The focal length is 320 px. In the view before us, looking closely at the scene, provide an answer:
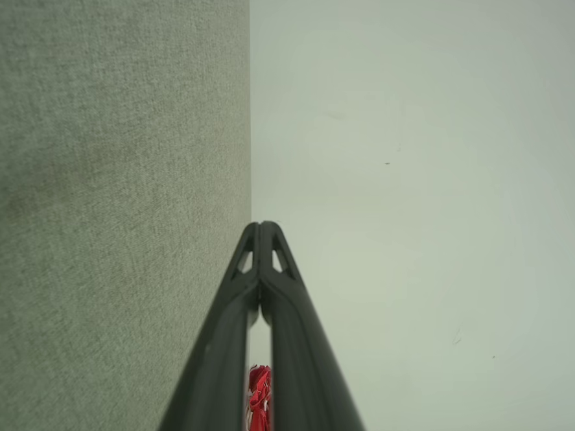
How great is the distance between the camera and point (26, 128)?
3.83 inches

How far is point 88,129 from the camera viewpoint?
0.407ft

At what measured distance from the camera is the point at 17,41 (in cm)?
8.9

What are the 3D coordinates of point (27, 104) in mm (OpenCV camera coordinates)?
(-89, -38, 96)

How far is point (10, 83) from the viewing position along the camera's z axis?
8.9 cm

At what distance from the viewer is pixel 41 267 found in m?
0.111

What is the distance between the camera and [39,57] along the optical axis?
0.320ft

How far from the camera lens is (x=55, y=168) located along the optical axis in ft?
0.360

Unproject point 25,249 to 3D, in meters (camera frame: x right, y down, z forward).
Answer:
(-0.094, 0.013, 0.104)

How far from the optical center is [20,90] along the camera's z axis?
9.3 centimetres

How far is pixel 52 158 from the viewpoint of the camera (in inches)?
4.26
